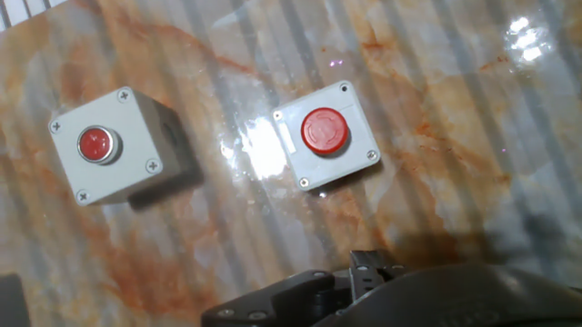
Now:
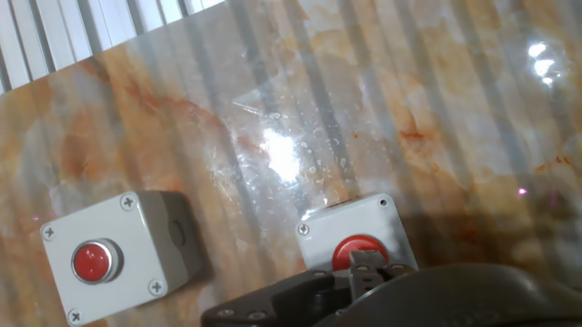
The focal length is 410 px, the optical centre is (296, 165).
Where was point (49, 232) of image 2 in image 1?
[56, 126]
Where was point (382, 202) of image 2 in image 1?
[343, 88]
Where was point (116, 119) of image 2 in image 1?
[109, 46]
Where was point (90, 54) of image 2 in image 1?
out of view
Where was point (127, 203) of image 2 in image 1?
[123, 96]
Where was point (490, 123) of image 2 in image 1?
[439, 31]
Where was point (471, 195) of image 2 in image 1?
[425, 95]
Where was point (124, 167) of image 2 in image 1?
hidden
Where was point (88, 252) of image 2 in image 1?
[92, 135]
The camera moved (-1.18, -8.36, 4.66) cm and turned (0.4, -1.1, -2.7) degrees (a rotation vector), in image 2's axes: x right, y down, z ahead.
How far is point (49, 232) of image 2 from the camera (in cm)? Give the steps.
Match in image 1: (56, 126)
Lens distortion: small
Corrected for the turn = (56, 126) rotated by (-0.4, 1.1, 2.7) degrees = (69, 118)
Parallax in y = 118 − 232 = -114 px
Pixels from centre = 118 − 165 = -47 px
Depth = (focal length × move down − pixels from centre × move ahead) / parallax = (410 × (-8.36) − (-47) × 4.66) / (-114) = (-3427.6 − (-219.02)) / (-114) = -3208.58 / (-114) = 28.1 cm
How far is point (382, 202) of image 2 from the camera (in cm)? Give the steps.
Match in image 1: (343, 88)
Lens distortion: small
Corrected for the turn = (343, 88) rotated by (-0.4, 1.1, 2.7) degrees = (354, 93)
Parallax in y = 93 − 202 = -109 px
Pixels from centre = 93 − 165 = -72 px
Depth = (focal length × move down − pixels from centre × move ahead) / parallax = (410 × (-8.36) − (-72) × 4.66) / (-109) = (-3427.6 − (-335.52)) / (-109) = -3092.08 / (-109) = 28.4 cm
